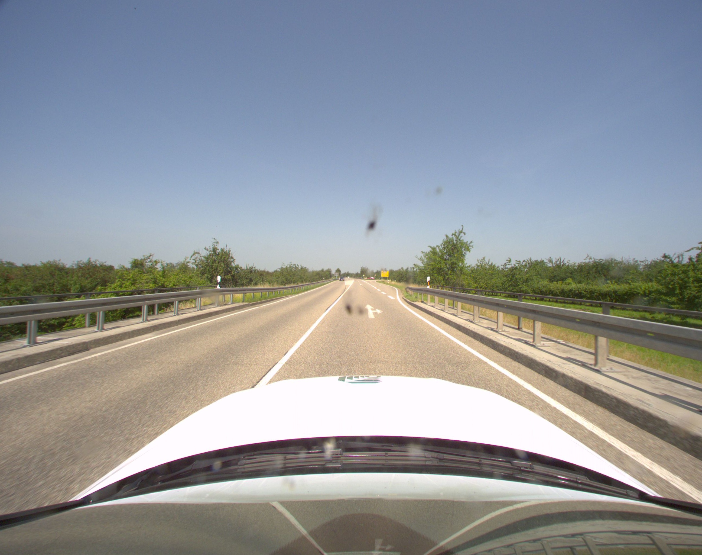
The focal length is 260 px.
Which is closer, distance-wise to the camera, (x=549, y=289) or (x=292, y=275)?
(x=549, y=289)

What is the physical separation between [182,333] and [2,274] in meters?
36.0

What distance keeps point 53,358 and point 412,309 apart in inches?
419

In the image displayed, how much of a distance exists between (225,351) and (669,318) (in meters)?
34.5

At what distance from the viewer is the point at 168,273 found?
23.0 metres

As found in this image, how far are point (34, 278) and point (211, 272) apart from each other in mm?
13390

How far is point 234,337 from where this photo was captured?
667cm

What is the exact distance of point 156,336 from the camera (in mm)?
6750

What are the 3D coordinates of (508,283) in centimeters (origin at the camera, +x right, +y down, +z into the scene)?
(2182, 102, 3764)

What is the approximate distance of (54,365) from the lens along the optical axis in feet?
14.9

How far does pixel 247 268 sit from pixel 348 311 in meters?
32.0

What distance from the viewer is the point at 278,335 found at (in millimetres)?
6860

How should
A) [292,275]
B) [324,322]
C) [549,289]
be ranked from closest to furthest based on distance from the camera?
[324,322]
[549,289]
[292,275]

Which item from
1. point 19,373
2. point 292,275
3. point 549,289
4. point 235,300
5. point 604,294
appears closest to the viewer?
point 19,373

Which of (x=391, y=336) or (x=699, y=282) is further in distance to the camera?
(x=699, y=282)

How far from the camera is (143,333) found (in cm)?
694

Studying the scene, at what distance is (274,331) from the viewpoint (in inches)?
290

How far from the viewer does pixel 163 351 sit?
538 cm

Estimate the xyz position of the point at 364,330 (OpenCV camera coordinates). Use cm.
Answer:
(24, 150, 733)

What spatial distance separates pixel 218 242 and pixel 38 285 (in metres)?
14.5

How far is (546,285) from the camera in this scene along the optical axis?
40.6 m

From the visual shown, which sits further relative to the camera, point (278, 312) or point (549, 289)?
point (549, 289)

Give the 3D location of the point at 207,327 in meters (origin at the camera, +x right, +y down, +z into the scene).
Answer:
(-4.34, 1.50, 7.68)
